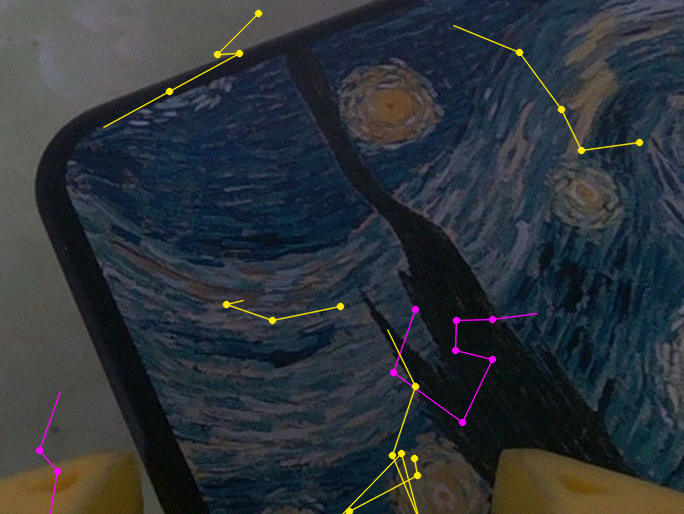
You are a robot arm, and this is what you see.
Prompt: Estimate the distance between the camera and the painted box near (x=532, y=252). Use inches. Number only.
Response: 4.4

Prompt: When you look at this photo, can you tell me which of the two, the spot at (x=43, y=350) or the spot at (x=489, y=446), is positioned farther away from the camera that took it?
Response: spot at (x=43, y=350)

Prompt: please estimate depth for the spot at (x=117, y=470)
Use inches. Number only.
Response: 3.3

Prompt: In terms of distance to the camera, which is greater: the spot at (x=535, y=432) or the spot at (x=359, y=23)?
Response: spot at (x=359, y=23)

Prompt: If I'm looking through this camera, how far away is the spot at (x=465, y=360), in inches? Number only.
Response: 4.2

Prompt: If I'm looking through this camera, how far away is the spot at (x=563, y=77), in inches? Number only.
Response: 4.9

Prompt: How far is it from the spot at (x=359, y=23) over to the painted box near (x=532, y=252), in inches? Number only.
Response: 2.1

